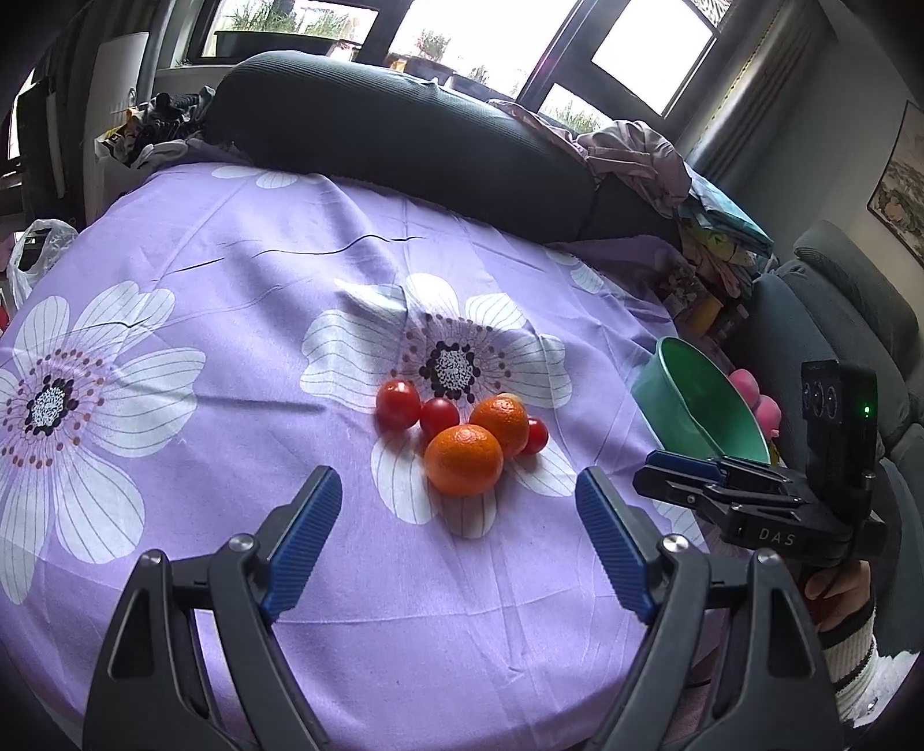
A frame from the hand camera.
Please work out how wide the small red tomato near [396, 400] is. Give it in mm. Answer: 28 millimeters.
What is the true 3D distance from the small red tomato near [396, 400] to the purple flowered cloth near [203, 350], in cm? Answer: 13.6 centimeters.
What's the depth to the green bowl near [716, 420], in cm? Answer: 37.9 centimeters.
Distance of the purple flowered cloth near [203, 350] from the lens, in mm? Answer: 186 millimeters.
